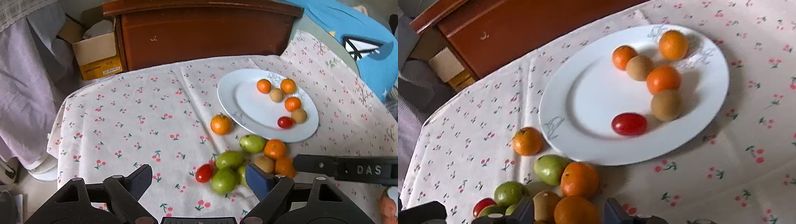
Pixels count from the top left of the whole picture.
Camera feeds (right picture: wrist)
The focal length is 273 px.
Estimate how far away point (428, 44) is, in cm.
63.0
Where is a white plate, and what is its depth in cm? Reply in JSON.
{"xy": [592, 98], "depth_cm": 29.4}
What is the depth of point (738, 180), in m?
0.17
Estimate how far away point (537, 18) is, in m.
0.40
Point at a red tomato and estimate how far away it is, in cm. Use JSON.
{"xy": [629, 123], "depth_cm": 22.7}
